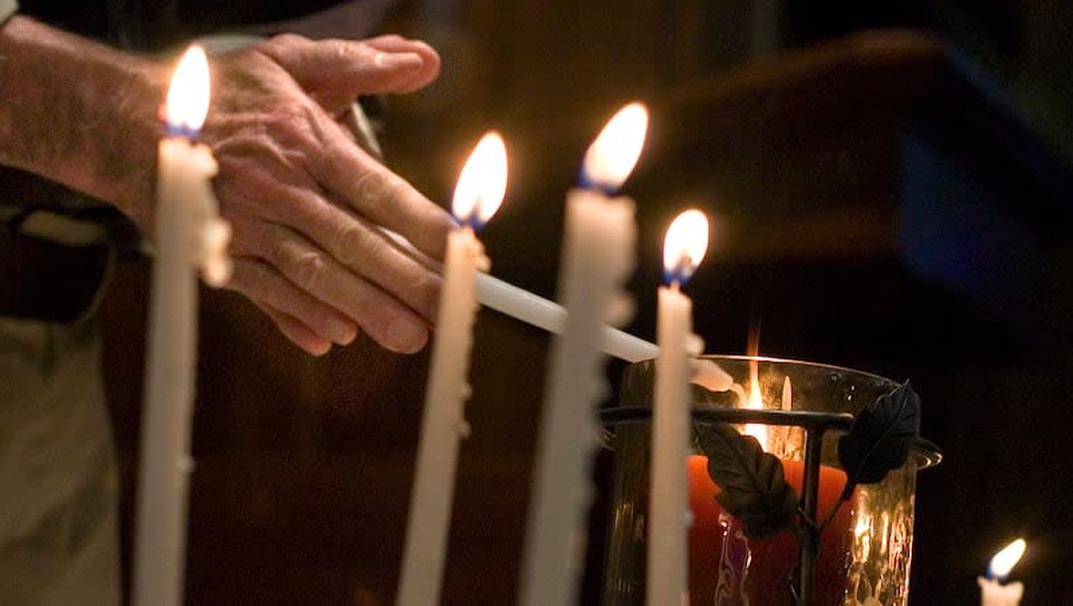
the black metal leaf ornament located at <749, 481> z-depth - 35.2 inches.
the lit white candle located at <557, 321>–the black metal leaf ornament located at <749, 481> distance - 4.4 inches.
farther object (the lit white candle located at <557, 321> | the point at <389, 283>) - The point at <389, 283>.
